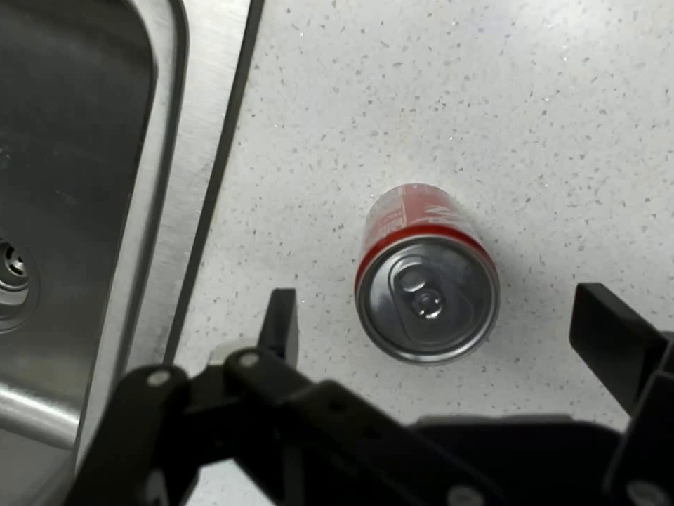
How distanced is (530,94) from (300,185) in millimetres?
132

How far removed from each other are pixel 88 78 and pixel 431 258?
1.155 feet

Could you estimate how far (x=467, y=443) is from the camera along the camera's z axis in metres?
0.09

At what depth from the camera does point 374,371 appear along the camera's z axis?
1.059 feet

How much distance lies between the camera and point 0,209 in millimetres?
461

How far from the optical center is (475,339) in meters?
0.20

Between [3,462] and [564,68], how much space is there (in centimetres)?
53.1

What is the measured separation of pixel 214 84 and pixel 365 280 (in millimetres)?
152

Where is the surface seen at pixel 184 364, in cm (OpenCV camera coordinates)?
(-9.9, 7.2, 33.5)

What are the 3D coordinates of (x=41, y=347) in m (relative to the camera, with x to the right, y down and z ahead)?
(-0.283, 0.090, 0.493)

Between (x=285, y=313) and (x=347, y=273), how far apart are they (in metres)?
0.17

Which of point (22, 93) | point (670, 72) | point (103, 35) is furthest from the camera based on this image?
point (22, 93)

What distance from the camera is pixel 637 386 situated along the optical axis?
0.413ft

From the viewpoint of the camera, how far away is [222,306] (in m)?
0.32

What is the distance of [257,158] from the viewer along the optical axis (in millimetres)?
290

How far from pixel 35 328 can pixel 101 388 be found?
19.4 cm

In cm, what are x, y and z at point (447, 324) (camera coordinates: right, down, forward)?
(4.2, 2.7, 19.5)

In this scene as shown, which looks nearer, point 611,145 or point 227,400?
point 227,400

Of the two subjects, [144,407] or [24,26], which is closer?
[144,407]

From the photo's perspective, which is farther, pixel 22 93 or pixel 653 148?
pixel 22 93

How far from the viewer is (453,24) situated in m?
0.26

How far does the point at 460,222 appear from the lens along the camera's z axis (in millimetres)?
211

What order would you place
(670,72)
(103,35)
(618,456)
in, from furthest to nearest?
1. (103,35)
2. (670,72)
3. (618,456)
